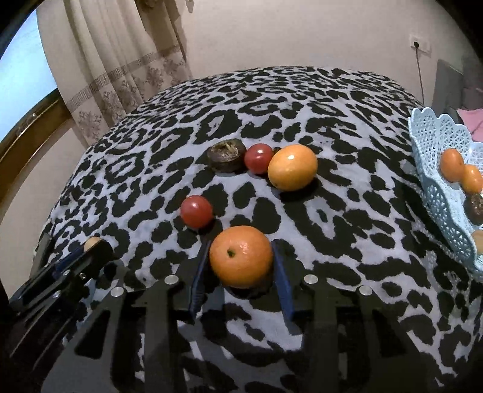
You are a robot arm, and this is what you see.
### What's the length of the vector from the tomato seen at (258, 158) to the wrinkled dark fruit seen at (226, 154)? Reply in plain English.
In the real scene, the tomato seen at (258, 158) and the wrinkled dark fruit seen at (226, 154) are separated by 33 mm, point to point.

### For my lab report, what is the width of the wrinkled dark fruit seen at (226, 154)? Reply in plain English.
In reality, the wrinkled dark fruit seen at (226, 154) is 36 mm wide.

